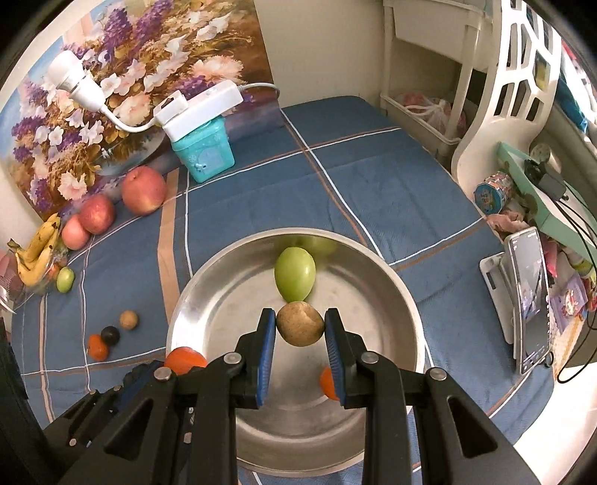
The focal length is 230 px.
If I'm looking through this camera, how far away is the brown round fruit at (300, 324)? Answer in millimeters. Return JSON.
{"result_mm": 110}

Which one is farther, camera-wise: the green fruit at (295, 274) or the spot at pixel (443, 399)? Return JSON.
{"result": "green fruit at (295, 274)"}

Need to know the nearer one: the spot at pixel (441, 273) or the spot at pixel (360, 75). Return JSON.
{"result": "spot at pixel (441, 273)"}

